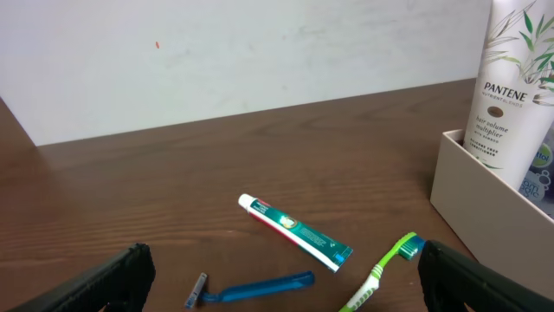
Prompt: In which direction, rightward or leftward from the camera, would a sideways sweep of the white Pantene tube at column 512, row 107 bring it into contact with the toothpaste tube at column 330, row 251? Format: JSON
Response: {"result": "leftward"}

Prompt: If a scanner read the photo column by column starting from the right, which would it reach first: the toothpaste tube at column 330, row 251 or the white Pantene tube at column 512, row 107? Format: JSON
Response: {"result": "the white Pantene tube"}

